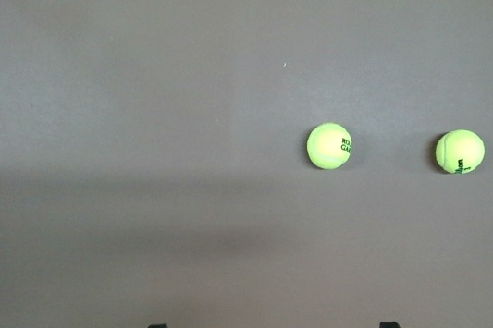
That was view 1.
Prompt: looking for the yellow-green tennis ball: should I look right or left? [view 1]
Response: right

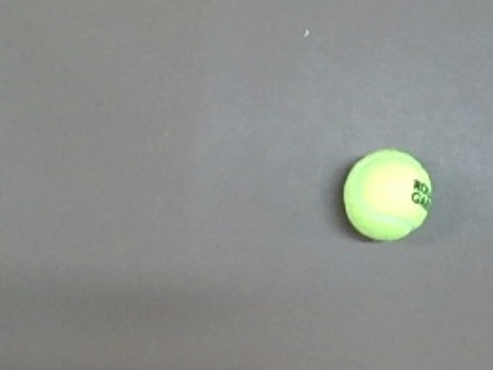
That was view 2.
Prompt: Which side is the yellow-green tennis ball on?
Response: right

